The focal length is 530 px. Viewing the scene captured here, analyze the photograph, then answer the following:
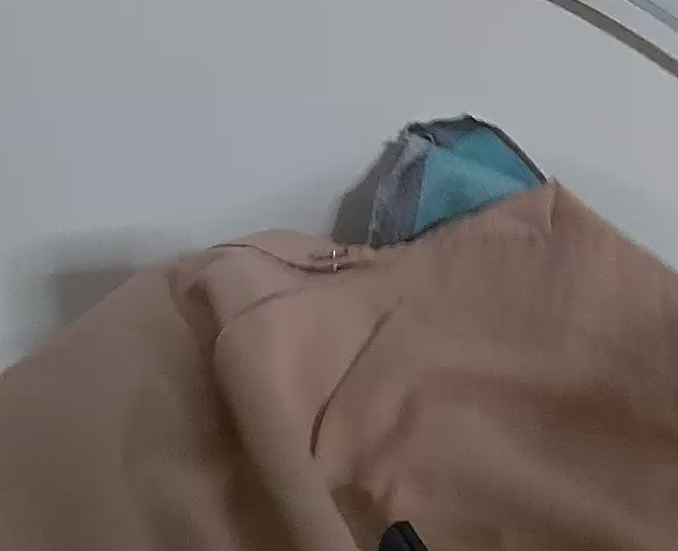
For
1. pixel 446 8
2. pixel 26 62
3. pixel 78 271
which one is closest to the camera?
pixel 446 8

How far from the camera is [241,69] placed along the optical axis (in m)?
0.266

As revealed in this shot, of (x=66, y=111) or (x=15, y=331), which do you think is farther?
(x=15, y=331)

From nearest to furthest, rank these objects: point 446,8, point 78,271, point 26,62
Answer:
point 446,8
point 26,62
point 78,271

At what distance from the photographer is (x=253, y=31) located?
0.253 metres

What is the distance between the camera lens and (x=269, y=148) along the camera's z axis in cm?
29.0

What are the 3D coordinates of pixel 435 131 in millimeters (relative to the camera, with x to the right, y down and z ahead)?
(49, -71, 251)

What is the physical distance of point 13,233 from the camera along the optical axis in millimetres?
361

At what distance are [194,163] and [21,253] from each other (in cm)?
18.4

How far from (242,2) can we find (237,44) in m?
0.024

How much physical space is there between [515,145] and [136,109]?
0.683ft

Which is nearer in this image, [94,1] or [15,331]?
[94,1]

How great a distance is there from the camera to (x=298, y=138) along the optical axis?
0.283 metres

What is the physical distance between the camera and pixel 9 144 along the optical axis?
0.314 meters

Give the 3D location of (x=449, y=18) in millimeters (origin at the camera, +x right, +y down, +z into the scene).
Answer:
(59, -125, 231)

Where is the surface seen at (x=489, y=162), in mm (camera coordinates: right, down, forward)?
(75, -57, 251)

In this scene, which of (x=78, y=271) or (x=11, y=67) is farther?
(x=78, y=271)

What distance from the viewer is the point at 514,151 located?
0.822ft

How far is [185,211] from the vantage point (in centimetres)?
32.3

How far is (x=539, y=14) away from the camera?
0.219 m

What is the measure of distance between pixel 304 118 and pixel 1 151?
0.723 feet

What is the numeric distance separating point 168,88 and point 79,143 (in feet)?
0.256

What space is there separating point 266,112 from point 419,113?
8.1 centimetres
